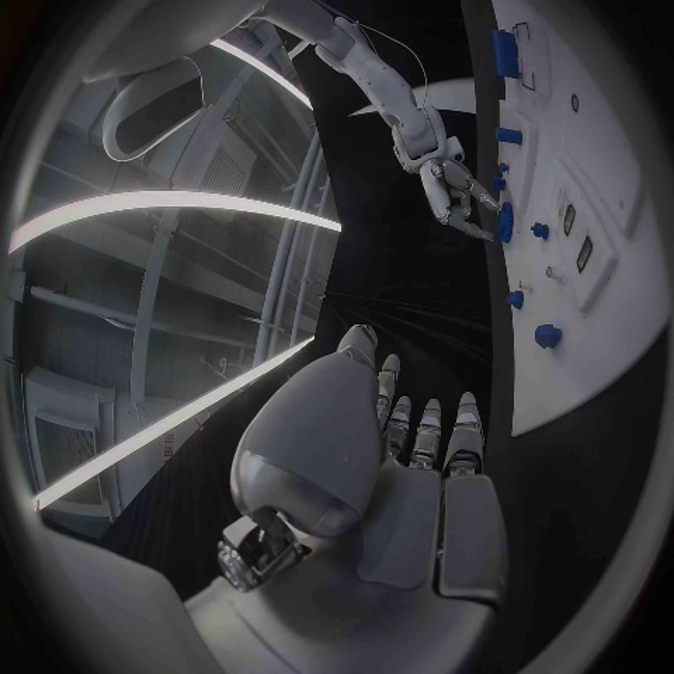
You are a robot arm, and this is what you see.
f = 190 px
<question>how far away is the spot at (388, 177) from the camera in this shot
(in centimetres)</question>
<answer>Somewhere near 120 centimetres.</answer>
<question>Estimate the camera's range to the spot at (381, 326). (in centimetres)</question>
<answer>I'd estimate 120 centimetres.</answer>
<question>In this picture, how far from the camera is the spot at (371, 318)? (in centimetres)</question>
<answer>The spot at (371, 318) sits about 126 centimetres away.</answer>
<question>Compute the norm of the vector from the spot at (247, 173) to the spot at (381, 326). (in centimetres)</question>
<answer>My estimate is 244 centimetres.</answer>
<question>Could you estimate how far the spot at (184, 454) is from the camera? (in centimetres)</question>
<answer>66 centimetres, roughly.</answer>
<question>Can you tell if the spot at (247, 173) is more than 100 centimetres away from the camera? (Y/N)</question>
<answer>Y</answer>
